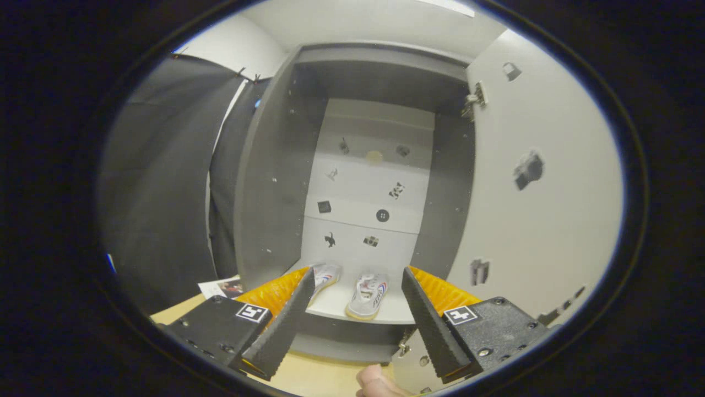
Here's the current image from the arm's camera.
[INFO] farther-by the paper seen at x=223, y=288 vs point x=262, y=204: 20.8 centimeters
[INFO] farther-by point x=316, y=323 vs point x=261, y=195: 14.0 centimeters
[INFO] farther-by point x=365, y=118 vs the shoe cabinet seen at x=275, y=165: 19.2 centimeters
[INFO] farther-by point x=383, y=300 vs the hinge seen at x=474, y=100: 16.7 centimeters
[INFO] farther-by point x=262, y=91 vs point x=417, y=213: 26.5 centimeters
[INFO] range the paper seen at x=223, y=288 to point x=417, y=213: 81.4 centimeters
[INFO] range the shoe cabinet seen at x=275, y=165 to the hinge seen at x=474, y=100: 40.8 centimeters
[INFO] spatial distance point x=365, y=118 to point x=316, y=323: 75.8 centimeters
